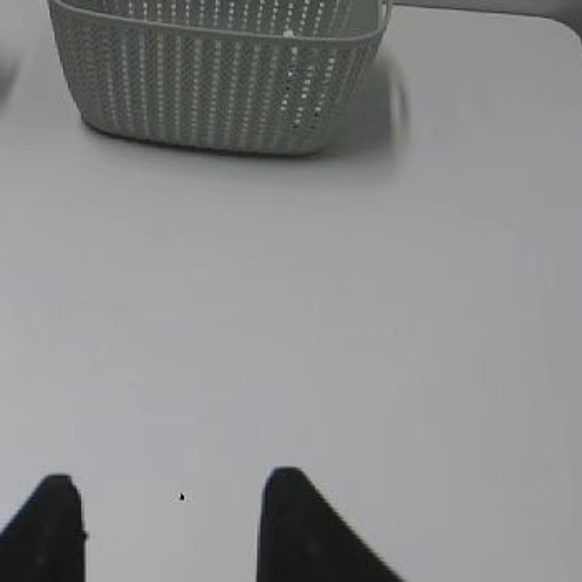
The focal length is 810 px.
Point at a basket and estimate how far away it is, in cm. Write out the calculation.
Position in the image: (237, 75)
Opposite edges: (67, 77), (360, 77)
Span in pixels = 360 - 67 = 293 px
Actual span ≈ 17.4 cm
Distance from the camera = focal length · actual span / span in pixels = 810 · 17.4 / 293 = 48.1 cm
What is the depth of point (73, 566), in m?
0.105
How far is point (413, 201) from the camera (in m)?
0.499
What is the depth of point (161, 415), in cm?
39.4
